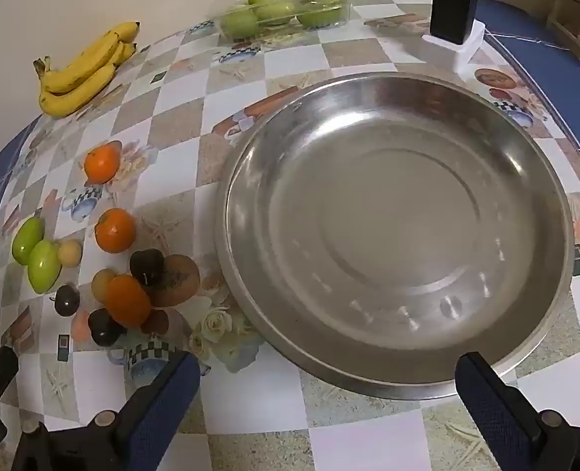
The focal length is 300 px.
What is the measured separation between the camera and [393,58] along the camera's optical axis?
0.887 feet

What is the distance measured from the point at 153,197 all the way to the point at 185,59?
233mm

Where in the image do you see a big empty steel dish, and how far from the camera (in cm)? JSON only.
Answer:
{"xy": [396, 230], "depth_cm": 18.8}

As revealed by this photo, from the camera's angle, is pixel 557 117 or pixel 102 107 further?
pixel 102 107

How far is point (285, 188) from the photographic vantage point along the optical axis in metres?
0.214

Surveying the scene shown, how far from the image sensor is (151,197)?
0.809 ft

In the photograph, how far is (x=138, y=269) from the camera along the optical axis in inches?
7.64

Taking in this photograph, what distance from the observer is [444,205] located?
0.188m

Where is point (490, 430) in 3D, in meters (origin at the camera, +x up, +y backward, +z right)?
(-0.054, -0.057, 0.055)

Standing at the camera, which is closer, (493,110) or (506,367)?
(506,367)

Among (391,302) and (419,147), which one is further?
(419,147)

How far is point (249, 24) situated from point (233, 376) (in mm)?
378

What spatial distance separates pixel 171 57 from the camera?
0.366m

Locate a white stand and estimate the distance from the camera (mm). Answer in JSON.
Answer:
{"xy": [457, 52], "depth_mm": 227}

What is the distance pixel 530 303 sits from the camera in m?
0.133

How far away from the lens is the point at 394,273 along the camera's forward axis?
0.577 feet

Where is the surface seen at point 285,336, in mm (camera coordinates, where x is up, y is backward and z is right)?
(-49, -142, -3)

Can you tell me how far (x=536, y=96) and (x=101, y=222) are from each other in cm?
43.0

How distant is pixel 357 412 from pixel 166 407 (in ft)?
0.371
